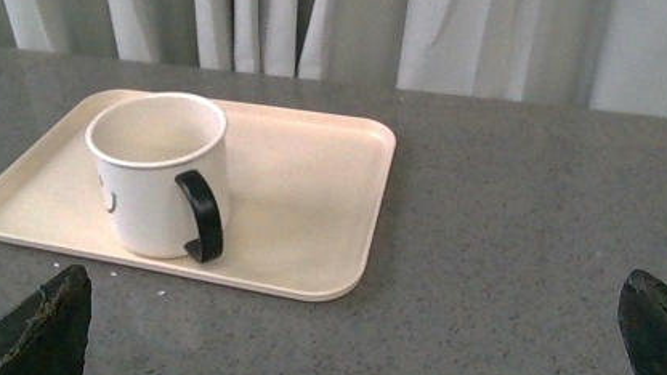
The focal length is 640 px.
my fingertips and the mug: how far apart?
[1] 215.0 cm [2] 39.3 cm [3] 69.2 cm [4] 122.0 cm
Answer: 2
